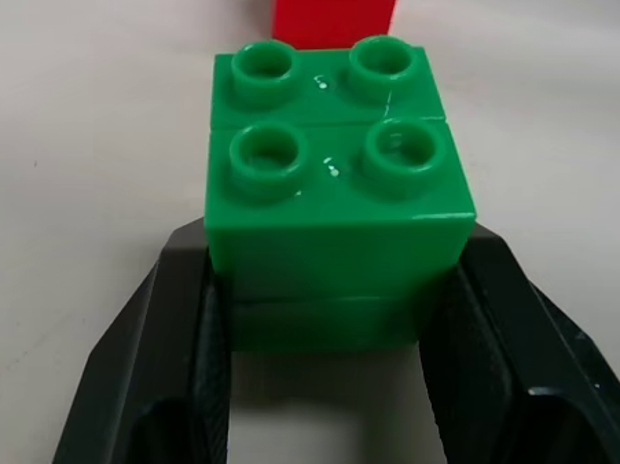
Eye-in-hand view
Query: Using depth, how far is the green cube seen at (337,183) from the spot at (237,261)?
Result: 1.7 centimetres.
Query: Using depth, how far is the spot at (407,56) from the spot at (373,153)?
Result: 2.2 centimetres.
Query: Using depth, how far is the spot at (73,299) from the spot at (238,364)?
Options: 0.9 centimetres | 1.7 centimetres | 3.1 centimetres | 0.5 centimetres
Result: 3.1 centimetres
Query: Using depth, how far is the spot at (414,400) from the spot at (132,126)?
Options: 5.5 centimetres | 2.8 centimetres | 3.9 centimetres | 7.8 centimetres
Result: 7.8 centimetres
